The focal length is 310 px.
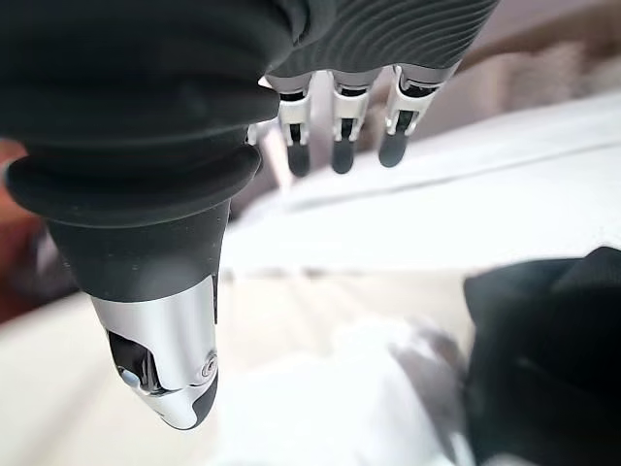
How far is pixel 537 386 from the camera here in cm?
11.4

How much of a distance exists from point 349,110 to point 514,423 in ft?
0.494

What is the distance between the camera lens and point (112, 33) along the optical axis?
40 millimetres

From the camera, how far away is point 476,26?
86mm

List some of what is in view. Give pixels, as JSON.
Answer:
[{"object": "white cloth", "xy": [339, 407]}]

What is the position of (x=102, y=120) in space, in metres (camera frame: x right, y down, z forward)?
(-0.027, -0.018, 0.042)

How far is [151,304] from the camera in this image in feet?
0.225

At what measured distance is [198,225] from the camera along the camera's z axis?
2.54 inches

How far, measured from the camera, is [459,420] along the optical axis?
155 millimetres

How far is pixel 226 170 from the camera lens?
6.2 centimetres

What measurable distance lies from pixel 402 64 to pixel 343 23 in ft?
0.100

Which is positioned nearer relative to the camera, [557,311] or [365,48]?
[365,48]

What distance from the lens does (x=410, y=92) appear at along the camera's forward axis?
0.131 meters

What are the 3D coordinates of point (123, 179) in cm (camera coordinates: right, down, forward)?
(-2.8, -1.1, 5.1)

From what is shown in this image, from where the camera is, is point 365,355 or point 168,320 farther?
point 365,355

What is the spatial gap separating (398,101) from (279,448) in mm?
192

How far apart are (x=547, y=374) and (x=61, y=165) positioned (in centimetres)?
16.1

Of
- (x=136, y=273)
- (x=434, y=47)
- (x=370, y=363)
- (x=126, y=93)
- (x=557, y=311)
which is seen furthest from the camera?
(x=370, y=363)
